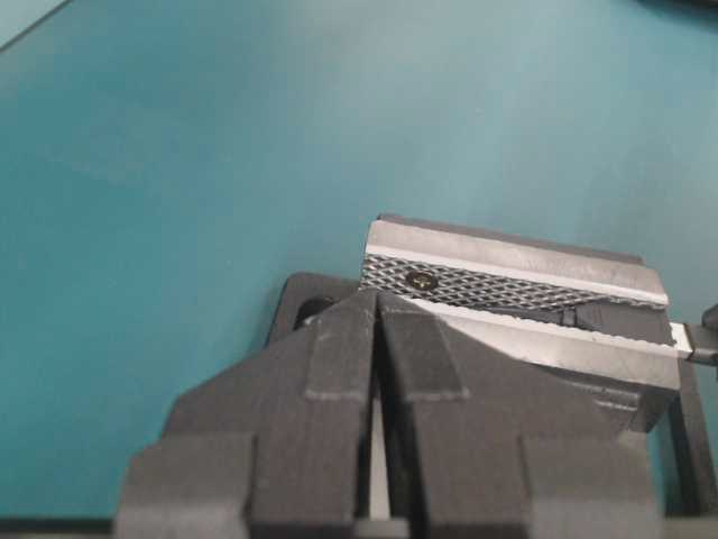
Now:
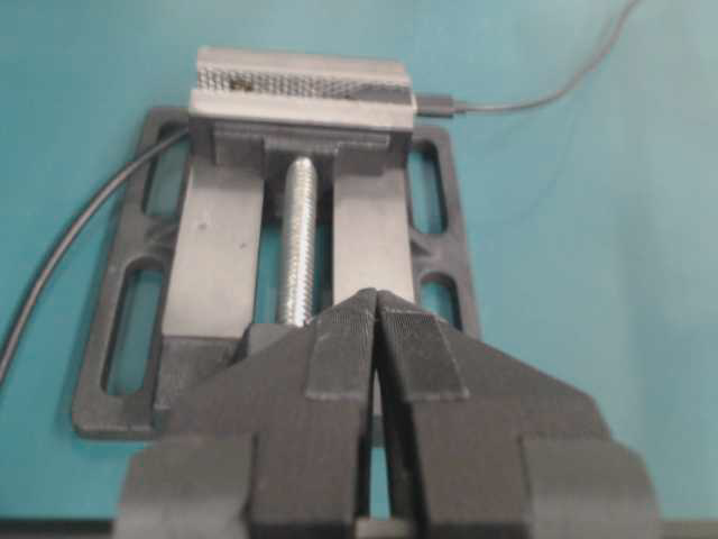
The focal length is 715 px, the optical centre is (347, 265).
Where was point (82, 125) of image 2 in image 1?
[203, 288]
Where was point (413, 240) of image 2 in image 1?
out of view
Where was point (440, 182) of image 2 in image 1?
[681, 433]
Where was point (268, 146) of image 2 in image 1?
hidden
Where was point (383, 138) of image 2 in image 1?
[628, 396]
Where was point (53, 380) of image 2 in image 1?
out of view
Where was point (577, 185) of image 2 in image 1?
out of view
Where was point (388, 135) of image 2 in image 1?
[637, 391]
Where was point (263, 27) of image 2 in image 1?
[437, 164]
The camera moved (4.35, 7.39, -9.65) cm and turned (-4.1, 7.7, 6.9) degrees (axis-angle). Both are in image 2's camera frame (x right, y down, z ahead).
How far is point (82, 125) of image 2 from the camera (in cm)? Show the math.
Same point in image 1: (203, 288)
Lens distortion: small
With the camera's turn undone = (203, 288) rotated by (4.1, -7.7, -6.9) degrees = (101, 260)
Disparity in y = 260 - 125 = 135 px
Pixels from centre = 260 - 265 = -5 px
Depth = (focal length * move down - pixels from centre * move ahead) / disparity = (715 * 7.39 - (-5) * (-9.65)) / 135 = (5283.85 - 48.25) / 135 = 5235.6 / 135 = 38.8 cm
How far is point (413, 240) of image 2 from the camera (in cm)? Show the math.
Same point in image 1: out of view, so can't triangulate
Estimated depth ≈ 33.7 cm
